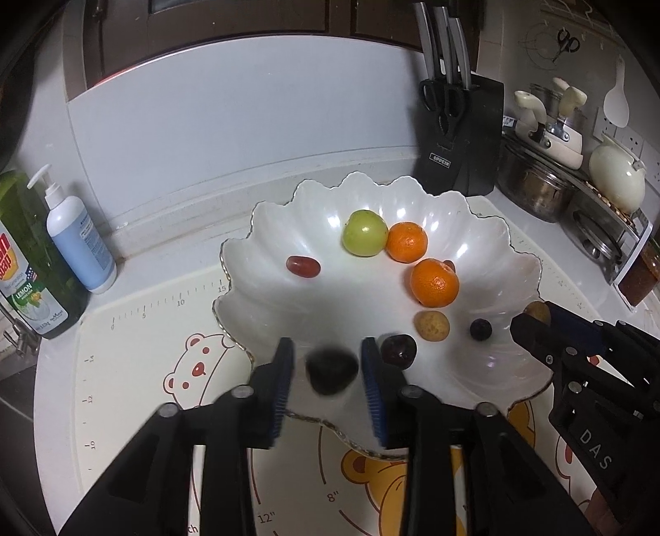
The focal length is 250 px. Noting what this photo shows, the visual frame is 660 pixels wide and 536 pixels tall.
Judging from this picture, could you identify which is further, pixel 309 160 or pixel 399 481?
pixel 309 160

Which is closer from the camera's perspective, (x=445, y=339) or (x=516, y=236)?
(x=445, y=339)

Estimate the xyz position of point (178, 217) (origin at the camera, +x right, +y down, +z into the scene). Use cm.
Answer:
(-20.2, -8.5, 29.6)

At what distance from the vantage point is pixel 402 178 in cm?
27.8

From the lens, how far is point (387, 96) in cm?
31.6

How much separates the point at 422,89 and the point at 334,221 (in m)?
0.255

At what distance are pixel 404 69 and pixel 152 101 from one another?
364 mm

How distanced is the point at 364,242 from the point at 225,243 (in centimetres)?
13.4

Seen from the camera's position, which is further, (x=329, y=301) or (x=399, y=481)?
(x=329, y=301)

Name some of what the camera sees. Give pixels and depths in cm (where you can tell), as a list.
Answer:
- black knife block (458,136): 30.1 cm
- green fruit (364,232): 24.6 cm
- white scalloped bowl (507,256): 21.5 cm
- tan longan (431,325): 19.0 cm
- rack (578,185)
- blurred dark fruit (332,370)

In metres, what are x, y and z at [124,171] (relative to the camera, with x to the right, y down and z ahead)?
(-0.258, -0.138, 0.223)

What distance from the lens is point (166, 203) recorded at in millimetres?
283

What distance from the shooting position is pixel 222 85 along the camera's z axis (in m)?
0.217

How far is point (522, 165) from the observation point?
36.2cm

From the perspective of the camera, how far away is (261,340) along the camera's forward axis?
165mm

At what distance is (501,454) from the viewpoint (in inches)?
1.77

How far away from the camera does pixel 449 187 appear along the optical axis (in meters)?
0.351

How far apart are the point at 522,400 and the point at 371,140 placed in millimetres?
403
